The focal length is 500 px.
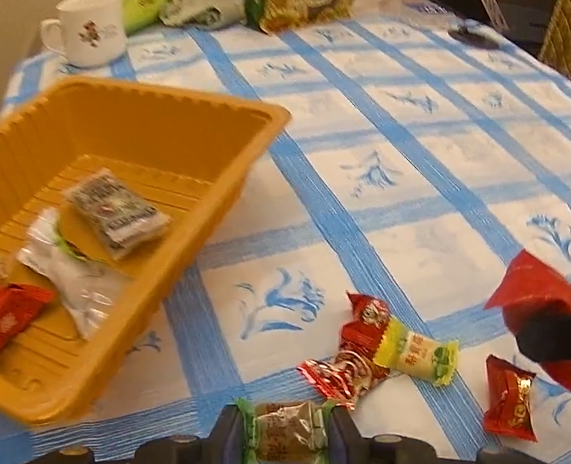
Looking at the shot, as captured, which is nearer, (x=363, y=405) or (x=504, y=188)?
(x=363, y=405)

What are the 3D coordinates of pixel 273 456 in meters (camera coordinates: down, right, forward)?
(0.062, -0.003, 0.129)

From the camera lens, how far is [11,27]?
1.155 meters

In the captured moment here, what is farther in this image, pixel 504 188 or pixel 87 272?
pixel 504 188

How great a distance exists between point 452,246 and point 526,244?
67 mm

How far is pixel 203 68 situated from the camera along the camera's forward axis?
0.566 m

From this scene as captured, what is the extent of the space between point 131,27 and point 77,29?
0.145 m

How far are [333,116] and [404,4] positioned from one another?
524mm

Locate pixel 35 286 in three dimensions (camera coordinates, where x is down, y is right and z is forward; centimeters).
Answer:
(3.2, -16.6, 30.2)

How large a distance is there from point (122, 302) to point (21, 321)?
0.108 meters

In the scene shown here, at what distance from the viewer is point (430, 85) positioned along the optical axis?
572 mm

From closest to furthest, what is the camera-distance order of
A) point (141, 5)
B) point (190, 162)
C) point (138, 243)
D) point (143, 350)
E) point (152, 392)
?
1. point (152, 392)
2. point (143, 350)
3. point (138, 243)
4. point (190, 162)
5. point (141, 5)

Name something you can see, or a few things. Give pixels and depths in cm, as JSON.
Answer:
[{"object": "orange tray", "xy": [194, 109], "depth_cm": 37.4}]

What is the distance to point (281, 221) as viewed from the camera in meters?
0.362

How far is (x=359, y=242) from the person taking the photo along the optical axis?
1.146 ft

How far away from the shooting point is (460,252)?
1.145ft

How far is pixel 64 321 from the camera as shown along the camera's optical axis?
11.07 inches

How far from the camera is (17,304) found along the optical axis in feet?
0.883
